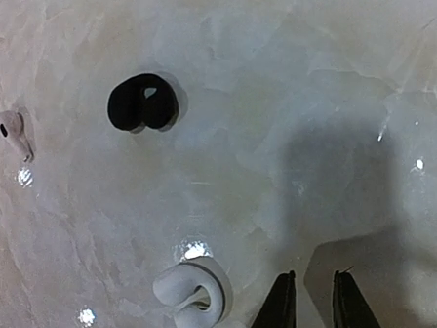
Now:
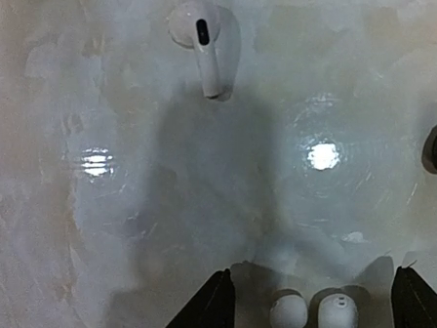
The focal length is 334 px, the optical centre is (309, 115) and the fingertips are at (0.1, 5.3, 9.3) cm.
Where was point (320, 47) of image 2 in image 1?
[58, 95]
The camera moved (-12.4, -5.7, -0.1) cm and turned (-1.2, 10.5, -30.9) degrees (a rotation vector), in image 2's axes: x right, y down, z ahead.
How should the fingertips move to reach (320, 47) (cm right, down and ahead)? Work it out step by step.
Match in image 1: (58, 95)
Lens distortion: too large to triangulate
Depth ≈ 10.9 cm
Right of the camera = (x − centre x) × depth ÷ focal length = (320 − 309) × 10.9 ÷ 334 = 0.4 cm
Down from the camera = (y − centre y) × depth ÷ focal length = (47 − 115) × 10.9 ÷ 334 = -2.2 cm
From the fingertips = (right, down, depth) − fingertips = (0.4, -2.2, 10.9) − (0.1, 5.3, 9.3) = (0.3, -7.5, 1.6) cm
Between the fingers? no
